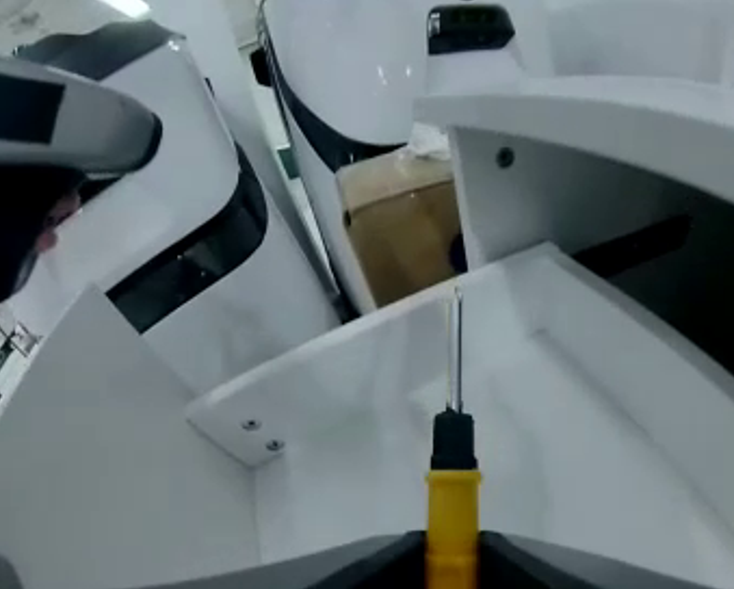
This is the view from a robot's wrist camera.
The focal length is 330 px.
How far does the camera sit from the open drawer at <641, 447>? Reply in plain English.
Somewhere near 15.3 centimetres.
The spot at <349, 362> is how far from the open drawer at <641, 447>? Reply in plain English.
I get 21.9 centimetres.
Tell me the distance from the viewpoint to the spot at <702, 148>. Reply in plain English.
5.6 centimetres or so.
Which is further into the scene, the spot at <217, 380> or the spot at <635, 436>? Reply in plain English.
The spot at <217, 380> sits farther back.
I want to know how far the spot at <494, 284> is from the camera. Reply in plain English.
That's 23.1 centimetres.
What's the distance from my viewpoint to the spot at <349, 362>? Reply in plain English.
I'd say 23.7 centimetres.
